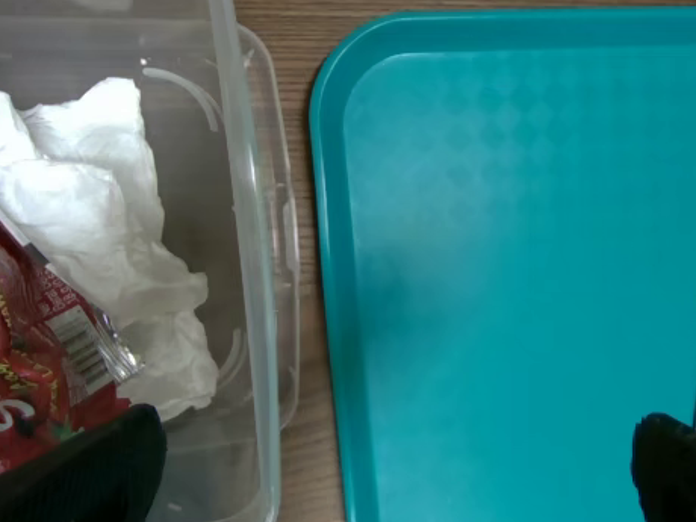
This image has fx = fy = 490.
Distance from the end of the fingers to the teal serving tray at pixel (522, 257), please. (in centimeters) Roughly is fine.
About 18 centimeters from the teal serving tray at pixel (522, 257).
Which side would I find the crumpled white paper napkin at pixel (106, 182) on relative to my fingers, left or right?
Pretty sure it's left.
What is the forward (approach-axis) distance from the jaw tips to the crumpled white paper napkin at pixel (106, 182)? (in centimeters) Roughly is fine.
Around 11 centimeters forward.
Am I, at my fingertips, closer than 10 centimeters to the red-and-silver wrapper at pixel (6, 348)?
No
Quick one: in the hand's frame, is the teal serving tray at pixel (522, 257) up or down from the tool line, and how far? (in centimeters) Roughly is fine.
The up/down move of the end effector in its own frame that lines it up with the teal serving tray at pixel (522, 257) is 4 centimeters down.
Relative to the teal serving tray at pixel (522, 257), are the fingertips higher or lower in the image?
In the image, the fingertips appear lower than the teal serving tray at pixel (522, 257).
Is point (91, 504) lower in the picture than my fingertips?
Yes.
